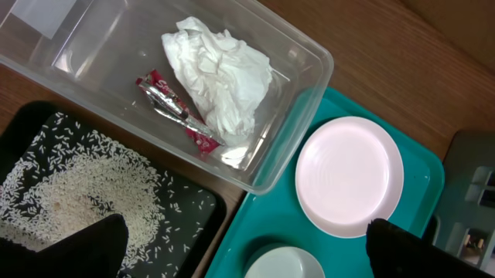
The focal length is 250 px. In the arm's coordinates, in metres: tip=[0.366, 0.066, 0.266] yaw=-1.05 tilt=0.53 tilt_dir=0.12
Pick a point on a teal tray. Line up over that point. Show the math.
Teal tray: pixel (271, 221)
Spot straight below the gripper: (211, 175)
Gap right in the image ~ 0.097 m
Gap up in the image ~ -0.081 m
Image right, in the arm's axes = (cos(yaw), sin(yaw)) = (cos(-1.05), sin(-1.05)) = (0.498, -0.867)
Image up, in the arm's axes = (-sin(yaw), cos(yaw)) = (0.867, 0.498)
Move = gap right * image right + gap up * image up = 0.097 * (0.498, -0.867) + (-0.081) * (0.867, 0.498) = (-0.022, -0.124) m
Goal = tip + move = (0.366, 0.066) + (-0.022, -0.124) = (0.344, -0.058) m
Length of the move = sqrt((-0.022)**2 + (-0.124)**2) = 0.126 m
Already lined up (within 0.02 m)? 0.126 >= 0.02, so no
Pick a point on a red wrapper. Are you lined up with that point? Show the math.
Red wrapper: pixel (206, 144)
Spot straight below the gripper: (211, 175)
Gap right in the image ~ 0.000 m
Gap up in the image ~ 0.034 m
Image right, in the arm's axes = (cos(yaw), sin(yaw)) = (cos(-1.05), sin(-1.05)) = (0.498, -0.867)
Image up, in the arm's axes = (-sin(yaw), cos(yaw)) = (0.867, 0.498)
Move = gap right * image right + gap up * image up = 0.000 * (0.498, -0.867) + 0.034 * (0.867, 0.498) = (0.029, 0.017) m
Goal = tip + move = (0.366, 0.066) + (0.029, 0.017) = (0.395, 0.083) m
Length of the move = sqrt(0.029**2 + 0.017**2) = 0.034 m
Lined up (within 0.02 m)? 0.034 >= 0.02, so no
